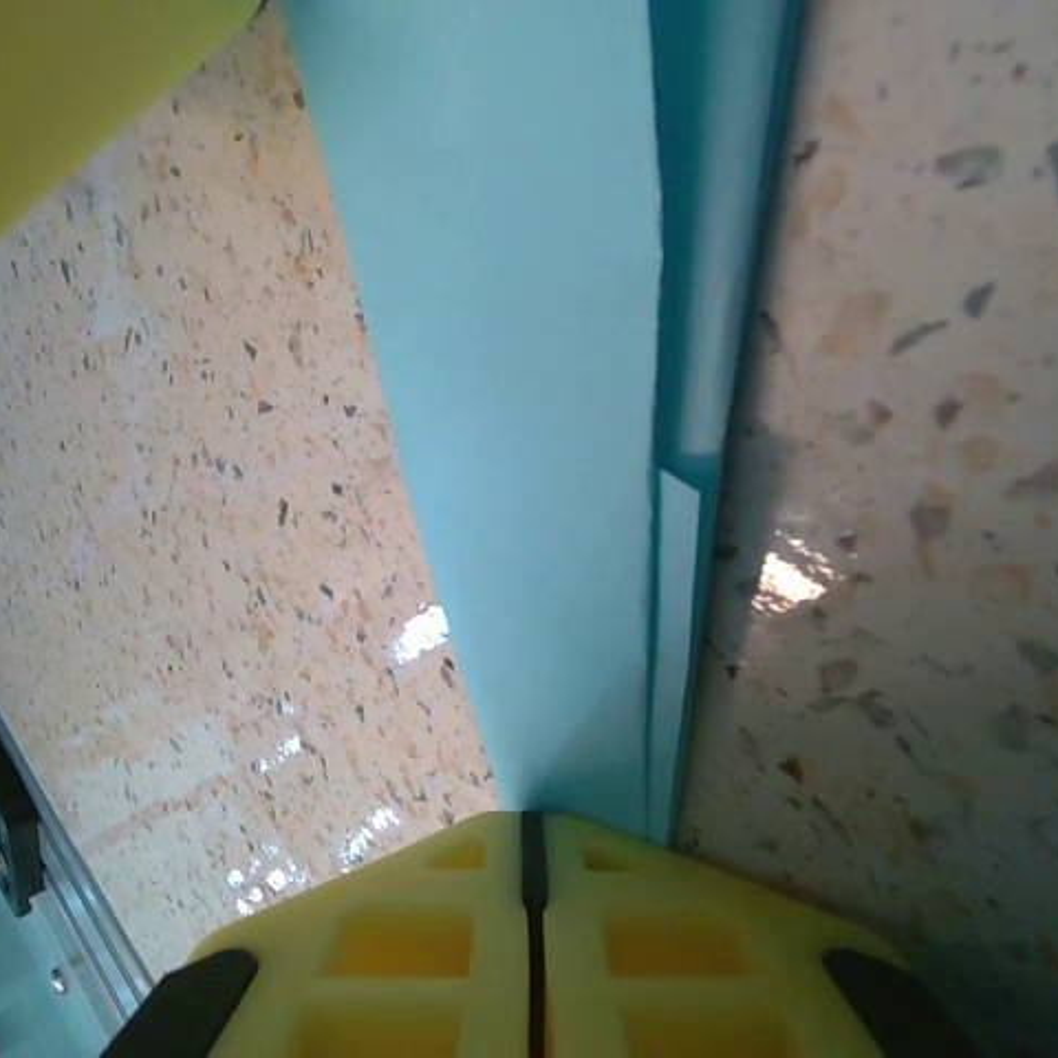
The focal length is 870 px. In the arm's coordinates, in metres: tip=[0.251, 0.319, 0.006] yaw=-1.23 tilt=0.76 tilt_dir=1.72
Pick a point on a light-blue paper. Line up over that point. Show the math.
Light-blue paper: pixel (549, 166)
Where the gripper would land: (555, 845)
Error right in the image ≈ 0.002 m
Error up in the image ≈ 0.069 m
Image right, in the arm's axes = (cos(yaw), sin(yaw)) = (cos(-1.23), sin(-1.23)) = (0.334, -0.942)
Image up, in the arm's axes = (-sin(yaw), cos(yaw)) = (0.942, 0.334)
Move = error right · image right + error up · image up = 0.002 · (0.334, -0.942) + 0.069 · (0.942, 0.334) = (0.066, 0.021) m
New position = tip + move = (0.251, 0.319) + (0.066, 0.021) = (0.317, 0.340) m
Distance to move = √(0.066² + 0.021²) = 0.069 m
Lined up before moving (within 0.02 m)? 0.069 ≥ 0.02, so no
